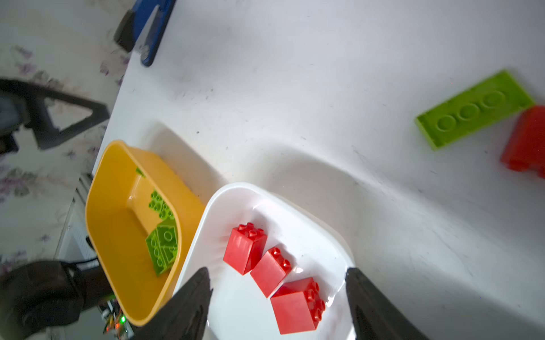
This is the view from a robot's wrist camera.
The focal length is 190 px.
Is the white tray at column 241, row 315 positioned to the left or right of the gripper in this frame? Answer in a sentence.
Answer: With respect to the fingers, the white tray is located on the left.
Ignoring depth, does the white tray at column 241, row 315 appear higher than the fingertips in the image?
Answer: No.
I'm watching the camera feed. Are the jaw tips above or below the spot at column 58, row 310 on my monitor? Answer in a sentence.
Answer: In the image, the jaw tips are above the spot at column 58, row 310.
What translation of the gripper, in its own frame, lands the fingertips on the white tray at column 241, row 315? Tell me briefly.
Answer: Go 4.2 cm left, 18.0 cm down and 7.7 cm forward.
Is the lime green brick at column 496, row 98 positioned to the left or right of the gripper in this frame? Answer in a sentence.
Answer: With respect to the fingers, the lime green brick at column 496, row 98 is located on the right.
